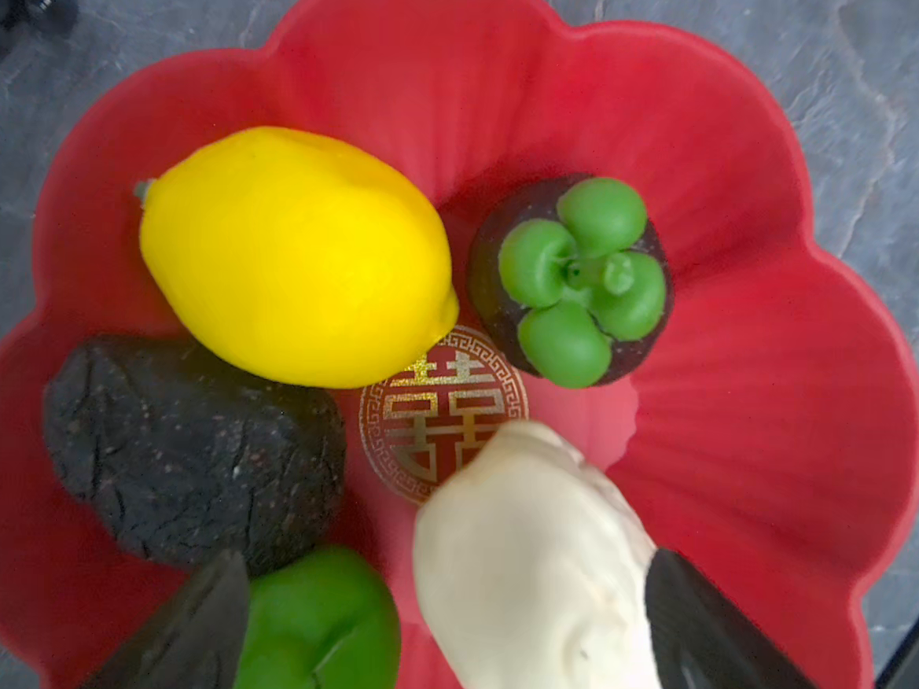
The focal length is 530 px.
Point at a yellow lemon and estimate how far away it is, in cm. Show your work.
Pixel: (294, 244)
Edges: (221, 139), (384, 376)
Size in the image = sqrt((384 - 221)^2 + (376 - 139)^2) = 288 px
Real size: about 7.1 cm
Depth = focal length * real size / size in the image = 530 * 7.1 / 288 = 13.1 cm
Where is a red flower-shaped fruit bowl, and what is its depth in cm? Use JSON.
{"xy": [755, 440], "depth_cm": 16.6}
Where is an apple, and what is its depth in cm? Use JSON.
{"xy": [315, 683], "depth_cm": 12.8}
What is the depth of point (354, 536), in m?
0.18
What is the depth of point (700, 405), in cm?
17.8
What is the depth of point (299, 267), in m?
0.13
